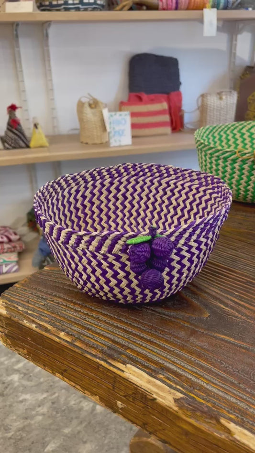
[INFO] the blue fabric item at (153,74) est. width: 0.21 meters.
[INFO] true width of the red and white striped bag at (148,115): 0.22 meters.
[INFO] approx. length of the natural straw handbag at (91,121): 0.18 meters.
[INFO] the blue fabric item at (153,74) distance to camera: 2.53 meters.
